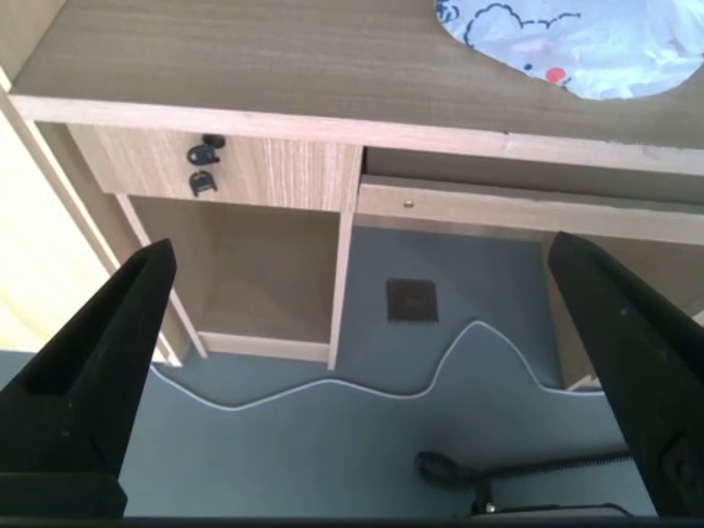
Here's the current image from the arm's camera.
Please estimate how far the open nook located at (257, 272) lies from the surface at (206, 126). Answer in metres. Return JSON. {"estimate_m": 0.616}
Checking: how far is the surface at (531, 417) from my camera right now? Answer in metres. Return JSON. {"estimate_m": 1.065}
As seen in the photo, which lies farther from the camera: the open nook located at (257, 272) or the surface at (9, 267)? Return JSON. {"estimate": "open nook located at (257, 272)"}
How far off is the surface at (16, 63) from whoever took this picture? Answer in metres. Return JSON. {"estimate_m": 0.430}
